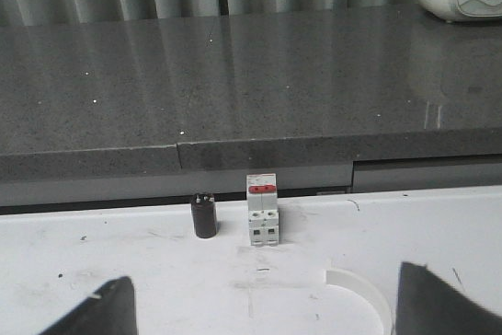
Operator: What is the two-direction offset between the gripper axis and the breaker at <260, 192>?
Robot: 0.6 cm left, then 11.9 cm down
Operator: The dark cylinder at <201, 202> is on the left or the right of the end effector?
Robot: left
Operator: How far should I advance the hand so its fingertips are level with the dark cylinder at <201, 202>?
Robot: roughly 39.7 cm
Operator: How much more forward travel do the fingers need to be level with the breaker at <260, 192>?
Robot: roughly 38.3 cm
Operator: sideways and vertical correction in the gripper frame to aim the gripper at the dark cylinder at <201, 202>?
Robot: 7.6 cm left, then 13.7 cm down
